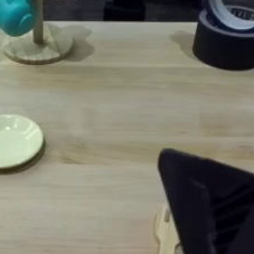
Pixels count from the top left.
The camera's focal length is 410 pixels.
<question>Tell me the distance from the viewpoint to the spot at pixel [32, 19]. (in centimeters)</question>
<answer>50.5cm</answer>
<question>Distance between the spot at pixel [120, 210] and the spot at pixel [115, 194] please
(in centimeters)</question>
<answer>1.9cm</answer>
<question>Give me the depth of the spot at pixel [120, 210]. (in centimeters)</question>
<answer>36.0cm</answer>
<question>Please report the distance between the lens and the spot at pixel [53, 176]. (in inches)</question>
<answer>15.1in</answer>
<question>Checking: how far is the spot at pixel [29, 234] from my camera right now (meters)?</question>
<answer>0.331m</answer>
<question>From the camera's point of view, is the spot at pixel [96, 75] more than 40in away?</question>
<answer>no</answer>
